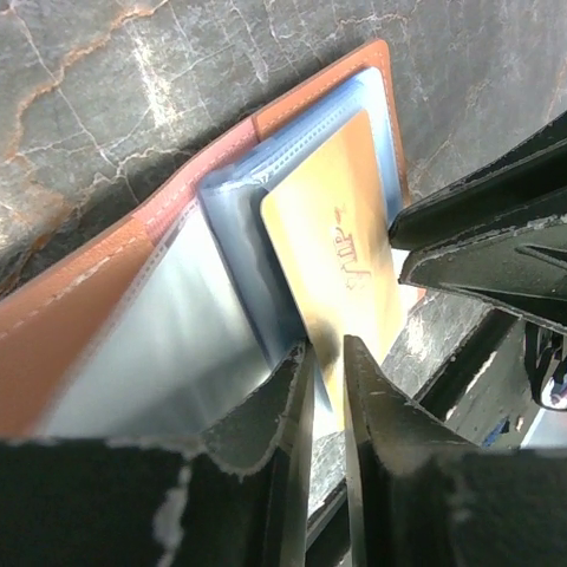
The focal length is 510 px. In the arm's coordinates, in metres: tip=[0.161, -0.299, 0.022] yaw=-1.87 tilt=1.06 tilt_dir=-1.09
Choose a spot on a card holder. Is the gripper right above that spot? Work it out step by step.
Card holder: at (4, 354)
Spot straight below the gripper: (288, 338)
Offset right in the image ≈ -0.079 m
Offset up in the image ≈ 0.019 m (measured in the arm's xy plane; from this camera angle, the point appears below the landing spot)
Image right, in the arm's axes = (cos(yaw), sin(yaw)) = (cos(-1.87), sin(-1.87)) = (-0.295, -0.956)
Image up, in the arm's axes = (-sin(yaw), cos(yaw)) = (0.956, -0.295)
Move = offset right × image right + offset up × image up = -0.079 × (-0.295, -0.956) + 0.019 × (0.956, -0.295) = (0.041, 0.070) m
Target = tip + move = (0.161, -0.299) + (0.041, 0.070) = (0.202, -0.229) m
Distance to move = √(0.041² + 0.070²) = 0.081 m
Lined up (within 0.02 m)? 0.081 ≥ 0.02, so no
